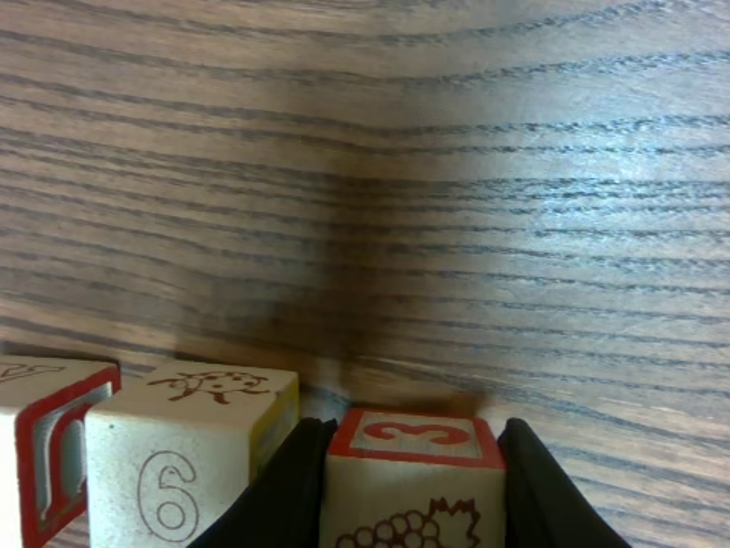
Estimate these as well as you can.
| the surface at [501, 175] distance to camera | 101 mm. |
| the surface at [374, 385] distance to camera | 112 mm. |
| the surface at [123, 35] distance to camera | 110 mm. |
